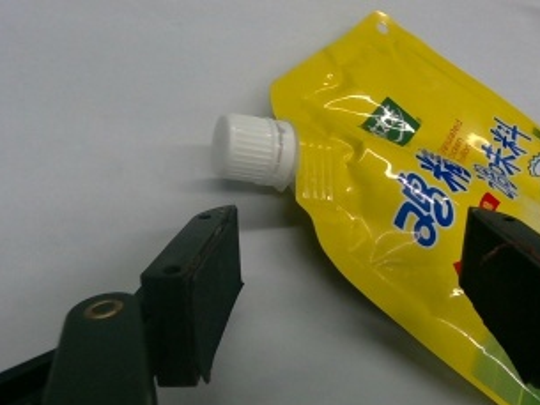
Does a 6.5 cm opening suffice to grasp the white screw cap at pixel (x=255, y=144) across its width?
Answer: Yes
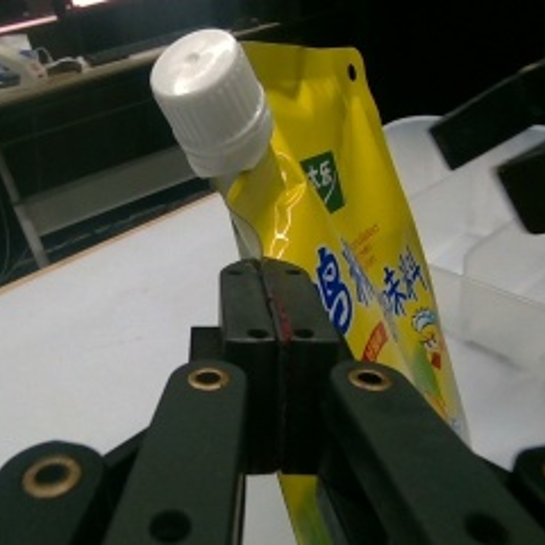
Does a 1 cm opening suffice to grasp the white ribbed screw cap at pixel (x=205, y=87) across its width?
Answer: No
